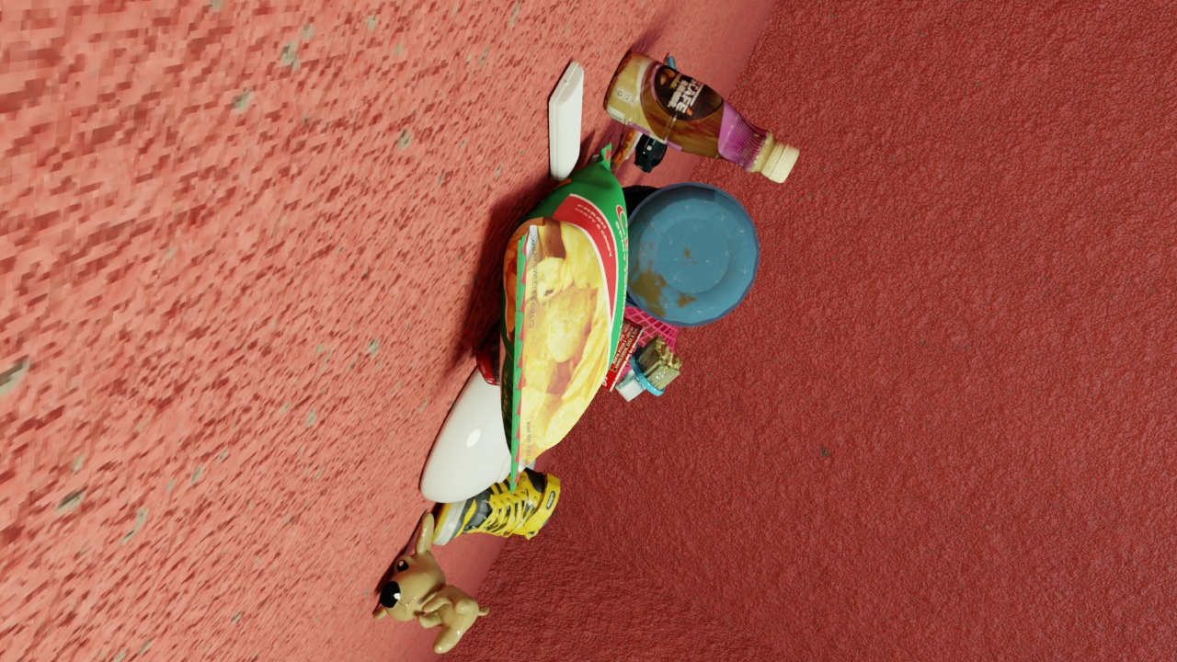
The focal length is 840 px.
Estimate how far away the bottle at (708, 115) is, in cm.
71.7
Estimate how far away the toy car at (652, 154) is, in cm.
111.0
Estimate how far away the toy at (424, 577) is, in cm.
88.2
